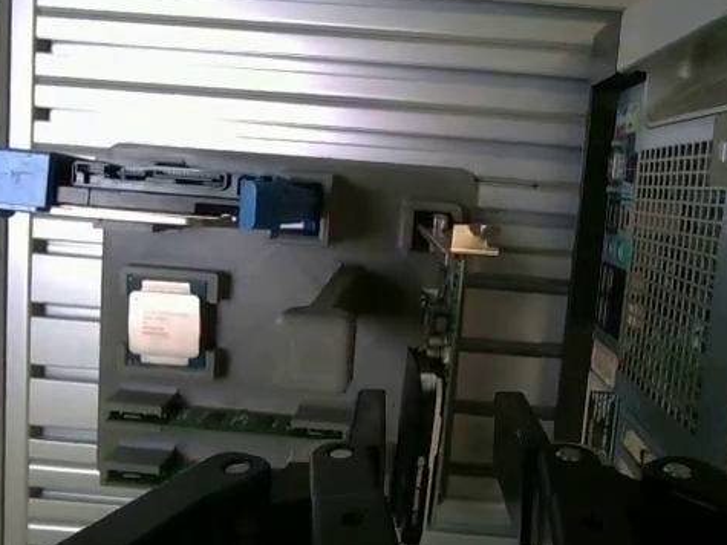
> How far away does the spot at column 541, row 455 sit from the point where this was shot in millimeters?
approx. 112 millimeters
> Need depth of the spot at column 132, row 156 from the camera. Measure in millimeters.
approx. 360 millimeters
> Using depth, how far is the spot at column 596, row 293 from the spot at column 132, row 156 in millimeters?
approx. 282 millimeters
> How far into the scene is the spot at column 709, row 362, counting from the camera in millimeters?
approx. 210 millimeters
> How far does the spot at column 706, row 311 lie from the point of view of this shot in millimeters?
approx. 214 millimeters
> The spot at column 49, row 398 vs the spot at column 596, row 293: how much deeper into the scene is the first in millimeters?
approx. 54 millimeters
